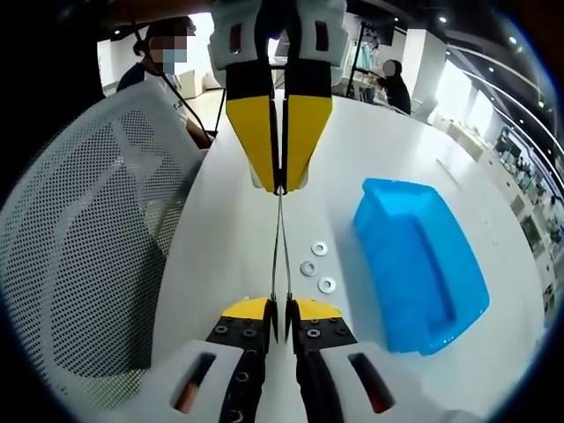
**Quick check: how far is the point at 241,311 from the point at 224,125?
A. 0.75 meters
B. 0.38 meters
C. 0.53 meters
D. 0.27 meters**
B.

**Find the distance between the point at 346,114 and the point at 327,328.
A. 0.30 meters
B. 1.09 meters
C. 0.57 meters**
C.

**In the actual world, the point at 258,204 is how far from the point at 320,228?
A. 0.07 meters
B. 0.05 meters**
A.

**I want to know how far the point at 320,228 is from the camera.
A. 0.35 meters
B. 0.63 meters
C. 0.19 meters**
C.

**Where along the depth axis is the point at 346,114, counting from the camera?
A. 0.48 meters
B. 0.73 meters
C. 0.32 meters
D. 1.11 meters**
A.

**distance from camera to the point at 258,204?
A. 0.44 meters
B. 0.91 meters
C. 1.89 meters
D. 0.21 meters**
D.

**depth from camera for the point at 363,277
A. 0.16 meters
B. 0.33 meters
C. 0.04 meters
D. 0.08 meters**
A.

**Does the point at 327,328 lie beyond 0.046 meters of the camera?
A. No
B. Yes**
B.

